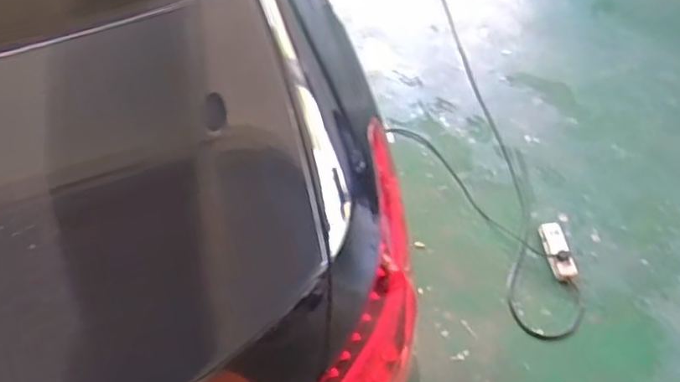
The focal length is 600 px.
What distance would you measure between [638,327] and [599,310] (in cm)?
10.2

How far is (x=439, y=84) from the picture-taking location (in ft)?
7.003

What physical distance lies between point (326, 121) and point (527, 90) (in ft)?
5.081

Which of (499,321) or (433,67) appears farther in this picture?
(433,67)

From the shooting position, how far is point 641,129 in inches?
78.74

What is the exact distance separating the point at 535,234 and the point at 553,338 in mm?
309

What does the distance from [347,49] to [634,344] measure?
1.200m

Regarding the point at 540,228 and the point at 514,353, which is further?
the point at 540,228

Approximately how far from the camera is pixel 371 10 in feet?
7.583

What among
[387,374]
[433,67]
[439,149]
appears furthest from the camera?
[433,67]

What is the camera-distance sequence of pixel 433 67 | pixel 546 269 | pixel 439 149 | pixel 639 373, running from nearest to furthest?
pixel 639 373 → pixel 546 269 → pixel 439 149 → pixel 433 67

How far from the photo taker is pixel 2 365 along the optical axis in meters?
0.405

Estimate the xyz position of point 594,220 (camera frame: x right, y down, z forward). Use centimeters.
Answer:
(71.8, 9.5, 185.0)

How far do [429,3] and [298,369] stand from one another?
71.74 inches

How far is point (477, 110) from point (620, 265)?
25.33 inches

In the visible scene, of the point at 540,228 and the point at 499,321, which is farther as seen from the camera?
the point at 540,228

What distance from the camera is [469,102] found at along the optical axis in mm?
2086

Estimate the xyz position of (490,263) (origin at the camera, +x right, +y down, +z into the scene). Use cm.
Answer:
(40.9, 20.8, 173.5)

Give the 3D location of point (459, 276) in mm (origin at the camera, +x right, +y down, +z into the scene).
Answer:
(318, 239, 1701)

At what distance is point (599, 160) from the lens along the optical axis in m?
1.961

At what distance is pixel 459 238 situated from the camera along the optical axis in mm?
1774

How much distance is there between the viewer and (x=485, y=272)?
5.622ft

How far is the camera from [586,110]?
2.064 m
